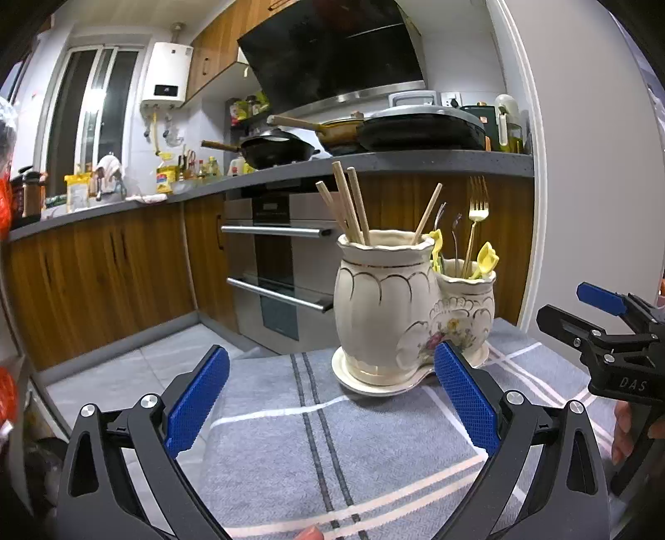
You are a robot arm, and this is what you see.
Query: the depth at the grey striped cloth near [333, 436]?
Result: about 7.4 in
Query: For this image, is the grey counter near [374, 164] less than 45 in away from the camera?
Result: yes
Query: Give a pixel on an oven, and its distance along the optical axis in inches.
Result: [274, 266], 33.3 in
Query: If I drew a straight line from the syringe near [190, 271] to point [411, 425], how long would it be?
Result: not visible
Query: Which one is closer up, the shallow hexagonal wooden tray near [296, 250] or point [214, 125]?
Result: no shallow hexagonal wooden tray in view
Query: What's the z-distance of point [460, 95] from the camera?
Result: about 30.9 in
